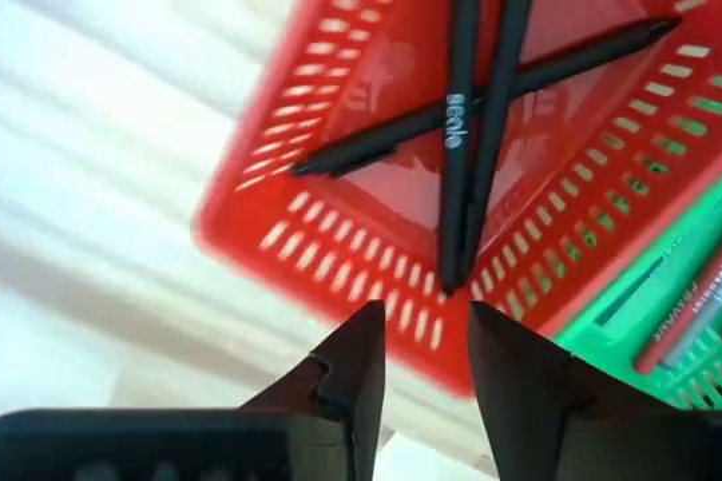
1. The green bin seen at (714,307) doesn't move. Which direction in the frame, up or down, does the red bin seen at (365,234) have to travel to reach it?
down
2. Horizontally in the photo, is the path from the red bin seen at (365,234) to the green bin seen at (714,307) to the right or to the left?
right
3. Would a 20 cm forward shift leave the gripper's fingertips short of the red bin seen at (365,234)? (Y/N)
N
